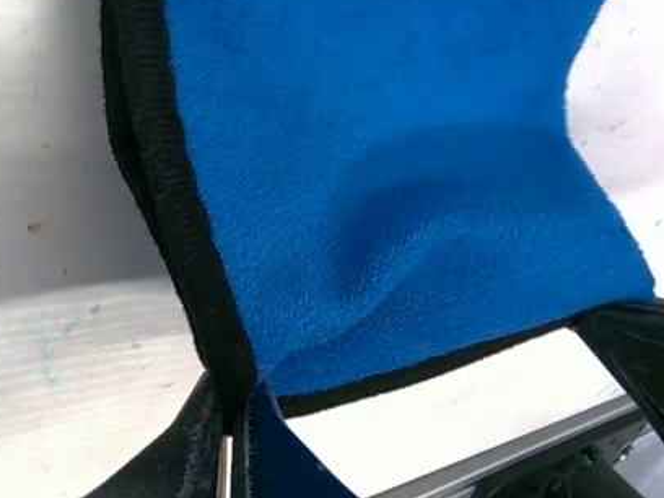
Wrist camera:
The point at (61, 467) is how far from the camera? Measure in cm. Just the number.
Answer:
18.7
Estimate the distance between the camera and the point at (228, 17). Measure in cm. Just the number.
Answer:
13.0
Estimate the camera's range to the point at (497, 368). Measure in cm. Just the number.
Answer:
32.9
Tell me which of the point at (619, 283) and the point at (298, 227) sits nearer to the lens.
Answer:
point at (298, 227)
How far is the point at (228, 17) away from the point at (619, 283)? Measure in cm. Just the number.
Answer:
13.0
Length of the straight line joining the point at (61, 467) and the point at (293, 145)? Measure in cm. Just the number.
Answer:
12.5
